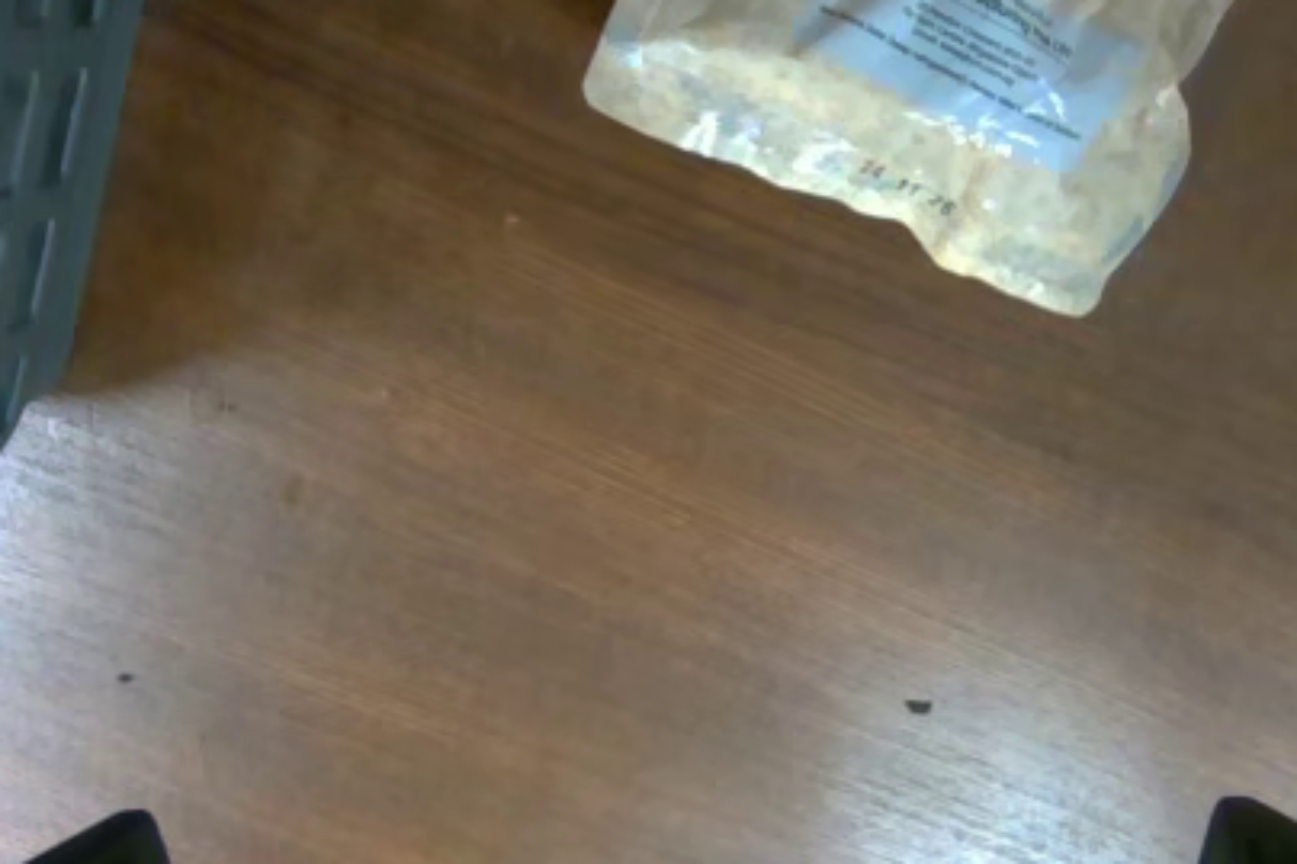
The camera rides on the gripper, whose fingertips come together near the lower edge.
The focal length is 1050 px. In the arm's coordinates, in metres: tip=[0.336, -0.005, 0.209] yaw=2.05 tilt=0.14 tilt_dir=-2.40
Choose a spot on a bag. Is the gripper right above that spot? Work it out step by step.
Bag: pixel (929, 62)
Where the gripper would land: (721, 370)
Gap right in the image ≈ 0.047 m
Gap up in the image ≈ 0.079 m
Image right, in the arm's axes = (cos(yaw), sin(yaw)) = (cos(2.05), sin(2.05)) = (-0.461, 0.887)
Image up, in the arm's axes = (-sin(yaw), cos(yaw)) = (-0.887, -0.461)
Move = gap right × image right + gap up × image up = 0.047 × (-0.461, 0.887) + 0.079 × (-0.887, -0.461) = (-0.092, 0.005) m
Target = tip + move = (0.336, -0.005) + (-0.092, 0.005) = (0.244, 0.000) m
Distance to move = √((-0.092)² + 0.005²) = 0.092 m
Lined up (within 0.02 m)? 0.092 ≥ 0.02, so no
